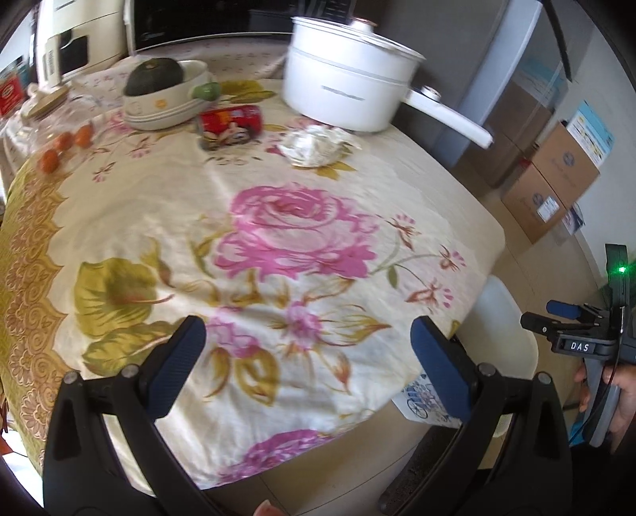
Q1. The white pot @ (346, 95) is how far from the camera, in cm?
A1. 31.0 cm

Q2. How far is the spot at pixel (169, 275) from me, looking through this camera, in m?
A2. 0.197 m

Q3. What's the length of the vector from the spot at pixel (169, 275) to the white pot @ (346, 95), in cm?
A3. 33.4 cm

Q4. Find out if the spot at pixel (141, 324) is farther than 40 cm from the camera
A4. no

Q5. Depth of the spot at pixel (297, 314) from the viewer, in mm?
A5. 202 mm

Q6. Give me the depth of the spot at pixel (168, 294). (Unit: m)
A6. 0.187 m

